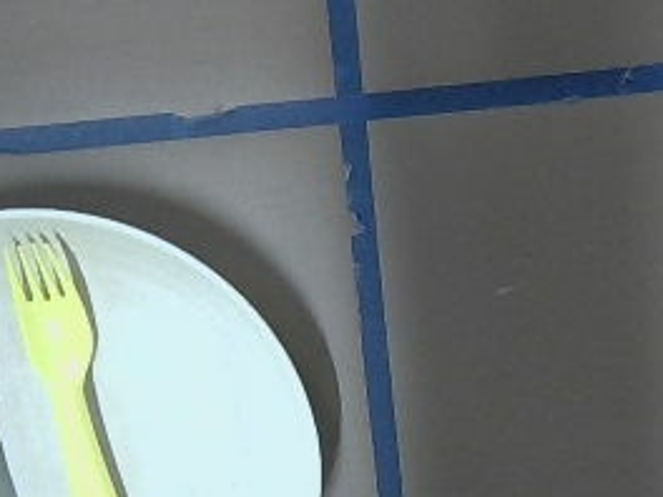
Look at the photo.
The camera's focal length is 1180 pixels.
From where this photo was taken, how far away is the point at (139, 249)? In inches, please. Answer in a sentence. -> From the lens, the point at (139, 249) is about 17.2 in away.
Where along the depth axis is the point at (578, 76), counting from the camera? In inches, please. Answer in a sentence. -> Along the camera's viewing axis, the point at (578, 76) is 16.6 in out.
Estimate the distance from the camera to the point at (212, 370). In inches, please. Answer in a sentence. -> The distance between the camera and the point at (212, 370) comes out to 17.7 in.
From this vantage point, how far off is the point at (69, 28)? In inches, please. Answer in a sentence. -> From where the picture was taken, the point at (69, 28) is about 16.7 in away.
How far would I have to move to get from the point at (139, 249) to the point at (578, 76) in a straight line? In inches, please. Answer in a sentence. -> The straight-line distance between the point at (139, 249) and the point at (578, 76) is 6.8 in.
